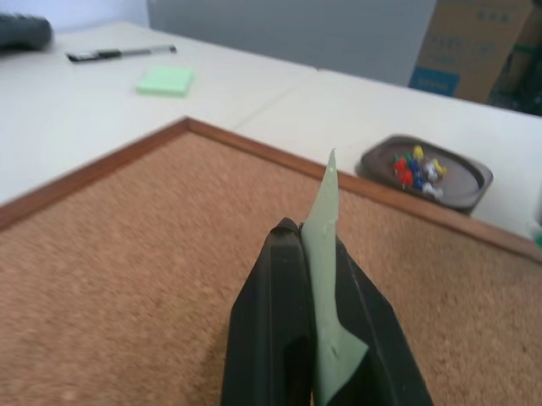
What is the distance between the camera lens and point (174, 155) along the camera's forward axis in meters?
0.244

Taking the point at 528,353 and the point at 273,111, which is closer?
the point at 528,353

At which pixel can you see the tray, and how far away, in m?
(469, 173), 0.270 m

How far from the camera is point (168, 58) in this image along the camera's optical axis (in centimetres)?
47.0

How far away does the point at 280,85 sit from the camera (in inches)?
16.80

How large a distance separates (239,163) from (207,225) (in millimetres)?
71

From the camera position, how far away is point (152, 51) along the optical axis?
0.487 m

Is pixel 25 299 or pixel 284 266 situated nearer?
pixel 284 266

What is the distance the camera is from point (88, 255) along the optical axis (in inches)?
6.38

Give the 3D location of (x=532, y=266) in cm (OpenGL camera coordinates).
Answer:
(14.8, -3.4, -18.6)

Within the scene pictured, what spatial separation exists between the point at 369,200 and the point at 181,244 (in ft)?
0.407

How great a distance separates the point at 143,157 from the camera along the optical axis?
238mm

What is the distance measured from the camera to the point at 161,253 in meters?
0.168

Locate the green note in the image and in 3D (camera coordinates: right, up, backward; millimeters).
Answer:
[327,203], at (13, 1, -78)

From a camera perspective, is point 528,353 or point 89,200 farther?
point 89,200

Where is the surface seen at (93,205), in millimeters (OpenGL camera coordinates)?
(-101, 0, -191)

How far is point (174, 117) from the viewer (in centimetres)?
31.5

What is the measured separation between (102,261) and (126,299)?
0.091 ft

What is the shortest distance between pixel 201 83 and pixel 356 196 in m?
0.268
